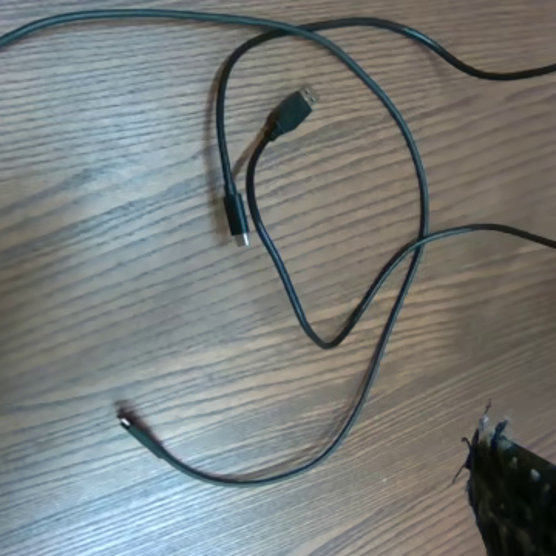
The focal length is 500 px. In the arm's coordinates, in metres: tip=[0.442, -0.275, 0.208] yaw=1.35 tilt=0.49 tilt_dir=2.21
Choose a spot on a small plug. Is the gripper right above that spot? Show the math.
Small plug: pixel (295, 108)
Where the gripper would land: (111, 303)
Gap right in the picture ≈ 0.112 m
Gap up in the picture ≈ 0.119 m
Picture right, in the arm's axes = (cos(yaw), sin(yaw)) = (cos(1.35), sin(1.35)) = (0.219, 0.976)
Picture up, in the arm's axes = (-sin(yaw), cos(yaw)) = (-0.976, 0.219)
Move = gap right * picture right + gap up * picture up = 0.112 * (0.219, 0.976) + 0.119 * (-0.976, 0.219) = (-0.092, 0.135) m
New position = tip + move = (0.442, -0.275) + (-0.092, 0.135) = (0.350, -0.140) m
Distance to move = sqrt((-0.092)^2 + 0.135^2) = 0.163 m
Lined up (within 0.02 m)? 0.163 >= 0.02, so no
